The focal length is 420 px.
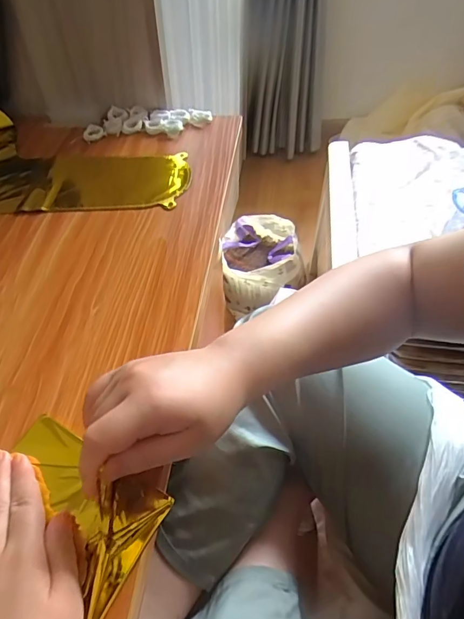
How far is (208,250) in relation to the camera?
17.02 inches

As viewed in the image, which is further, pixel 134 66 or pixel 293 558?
pixel 134 66

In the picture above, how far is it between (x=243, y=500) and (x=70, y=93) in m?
0.62

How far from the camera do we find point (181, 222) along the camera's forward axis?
1.558 ft

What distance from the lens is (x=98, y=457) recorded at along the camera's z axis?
226 mm

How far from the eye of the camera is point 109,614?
0.23 m

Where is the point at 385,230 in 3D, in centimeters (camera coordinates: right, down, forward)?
(33.3, -16.9, 99.3)

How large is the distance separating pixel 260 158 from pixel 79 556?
1926mm

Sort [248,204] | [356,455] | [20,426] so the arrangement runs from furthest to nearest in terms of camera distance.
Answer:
1. [248,204]
2. [356,455]
3. [20,426]

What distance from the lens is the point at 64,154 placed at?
58.7 centimetres

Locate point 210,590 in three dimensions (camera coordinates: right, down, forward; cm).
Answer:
(-2.5, 32.3, 45.4)

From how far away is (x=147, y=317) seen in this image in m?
0.38

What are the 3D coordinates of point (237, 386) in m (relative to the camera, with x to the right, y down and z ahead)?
(0.003, 0.053, 0.281)

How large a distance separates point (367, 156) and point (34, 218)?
914 millimetres

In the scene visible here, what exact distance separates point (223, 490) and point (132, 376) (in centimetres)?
27.8

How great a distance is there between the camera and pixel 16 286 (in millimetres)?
409

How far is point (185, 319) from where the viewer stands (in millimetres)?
376

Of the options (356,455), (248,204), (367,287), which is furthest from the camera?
(248,204)

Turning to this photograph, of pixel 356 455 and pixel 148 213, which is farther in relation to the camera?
pixel 356 455

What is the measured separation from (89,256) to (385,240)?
0.74m

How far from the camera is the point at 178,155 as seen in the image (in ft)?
1.84

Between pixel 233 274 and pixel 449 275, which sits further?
pixel 233 274

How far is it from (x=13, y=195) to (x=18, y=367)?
0.27 metres
